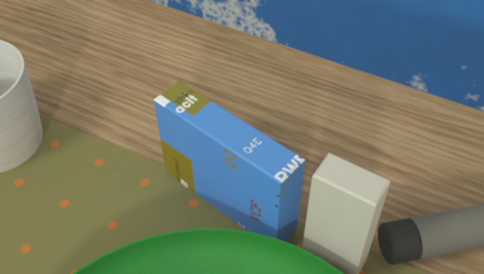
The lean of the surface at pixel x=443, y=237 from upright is 50 degrees.
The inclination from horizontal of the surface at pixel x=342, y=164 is 0 degrees.
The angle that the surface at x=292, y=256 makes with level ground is 72 degrees.
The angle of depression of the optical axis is 49 degrees.
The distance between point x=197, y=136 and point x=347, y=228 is 7.2 centimeters.
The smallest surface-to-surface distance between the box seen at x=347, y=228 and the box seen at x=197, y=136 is 0.8 centimeters.
